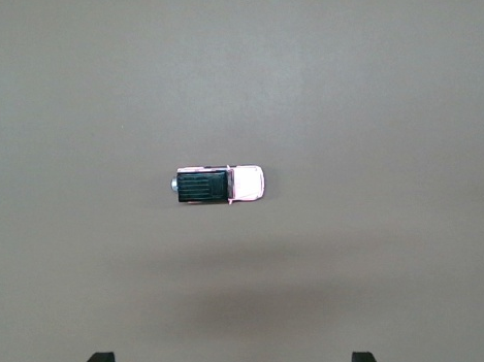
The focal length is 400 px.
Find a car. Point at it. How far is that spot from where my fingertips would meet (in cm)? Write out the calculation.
Where the fingertips would meet: at (235, 359), depth ~ 16.4 cm
Car: at (198, 184), depth ~ 56.4 cm
Ahead = object depth - fingertip depth = 56.4 - 16.4 = 40.0 cm
Right of the fingertips ~ -7.6 cm
Down from the fingertips ~ -9.7 cm
Distance = sqrt(ahead**2 + right**2 + down**2) = sqrt(40.0**2 + (-7.6)**2 + (-9.7)**2) = 41.9 cm
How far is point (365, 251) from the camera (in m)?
0.62
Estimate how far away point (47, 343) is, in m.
0.65
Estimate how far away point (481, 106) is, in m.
0.59
